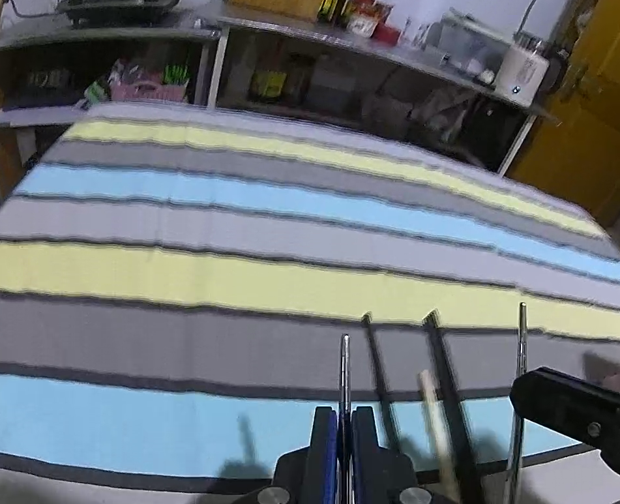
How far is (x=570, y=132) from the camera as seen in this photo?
1.302 meters

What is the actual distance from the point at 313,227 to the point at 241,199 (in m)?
0.064

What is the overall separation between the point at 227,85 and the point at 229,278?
47.87 inches

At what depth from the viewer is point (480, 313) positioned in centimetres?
28.7

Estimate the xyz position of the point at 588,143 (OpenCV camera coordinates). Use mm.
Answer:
(1129, -505, 1337)

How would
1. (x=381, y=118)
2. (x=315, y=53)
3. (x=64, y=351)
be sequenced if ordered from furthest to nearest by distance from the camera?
(x=381, y=118), (x=315, y=53), (x=64, y=351)

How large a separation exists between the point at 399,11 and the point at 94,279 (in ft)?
4.908

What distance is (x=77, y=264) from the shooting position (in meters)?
0.231

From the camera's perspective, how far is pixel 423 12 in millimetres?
1306

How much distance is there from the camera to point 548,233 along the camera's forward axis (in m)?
0.446

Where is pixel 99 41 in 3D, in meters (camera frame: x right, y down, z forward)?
(-0.624, -0.642, 0.948)

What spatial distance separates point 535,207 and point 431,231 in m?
0.258

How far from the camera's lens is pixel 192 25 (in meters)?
0.919

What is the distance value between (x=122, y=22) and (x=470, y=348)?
1.106 meters

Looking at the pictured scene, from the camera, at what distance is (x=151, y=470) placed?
0.499 ft

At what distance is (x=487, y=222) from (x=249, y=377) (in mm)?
322

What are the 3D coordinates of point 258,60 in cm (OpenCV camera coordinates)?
(-18.6, -66.5, 126.7)

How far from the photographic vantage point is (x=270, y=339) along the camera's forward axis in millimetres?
226

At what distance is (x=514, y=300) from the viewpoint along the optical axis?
313 millimetres

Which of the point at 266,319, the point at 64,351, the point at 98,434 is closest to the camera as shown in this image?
the point at 98,434

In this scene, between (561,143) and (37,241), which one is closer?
(37,241)

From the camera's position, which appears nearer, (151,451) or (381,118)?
(151,451)
